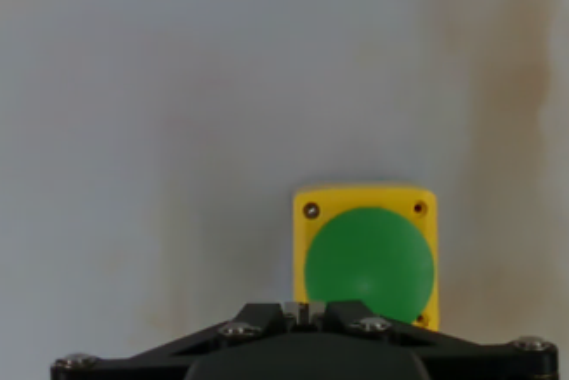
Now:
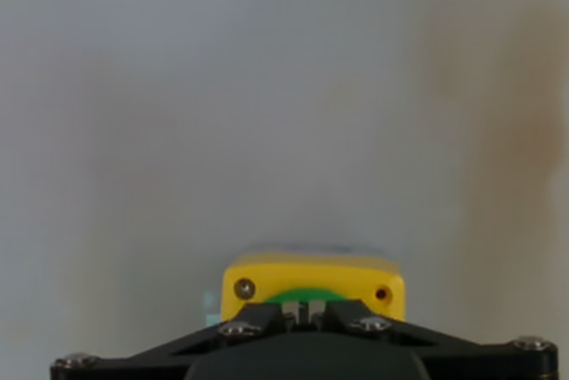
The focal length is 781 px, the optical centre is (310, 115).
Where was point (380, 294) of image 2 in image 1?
[417, 208]
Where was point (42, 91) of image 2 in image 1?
[116, 60]
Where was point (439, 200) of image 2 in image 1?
[452, 132]
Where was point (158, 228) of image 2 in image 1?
[222, 169]
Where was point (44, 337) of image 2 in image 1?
[133, 264]
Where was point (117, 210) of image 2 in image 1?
[187, 157]
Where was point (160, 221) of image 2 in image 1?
[223, 163]
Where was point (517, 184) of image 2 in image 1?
[514, 116]
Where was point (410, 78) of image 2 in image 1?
[423, 34]
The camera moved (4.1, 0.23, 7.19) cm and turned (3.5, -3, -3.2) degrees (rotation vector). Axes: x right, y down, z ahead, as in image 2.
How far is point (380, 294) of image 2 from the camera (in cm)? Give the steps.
Same point in image 1: (417, 208)
Lens distortion: small
Without the rotation = (417, 208) rotated by (-3.5, 3, 3.2) degrees = (453, 265)
Shift in x = 453 − 380 = 73 px
Pixels from centre = 453 − 310 = 143 px
Depth = (focal length × move right − pixels from centre × move ahead) / shift = (781 × 4.1 − 143 × 7.19) / 73 = (3202.1 − 1028.17) / 73 = 2173.93 / 73 = 29.8 cm
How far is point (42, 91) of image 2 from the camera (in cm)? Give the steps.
Same point in image 1: (116, 60)
Lens distortion: small
Without the rotation = (116, 60) rotated by (-3.5, 3, 3.2) degrees = (161, 99)
Shift in x = 161 − 42 = 119 px
Pixels from centre = 161 − 310 = -149 px
Depth = (focal length × move right − pixels from centre × move ahead) / shift = (781 × 4.1 − (-149) × 7.19) / 119 = (3202.1 − (-1071.31)) / 119 = 4273.41 / 119 = 35.9 cm
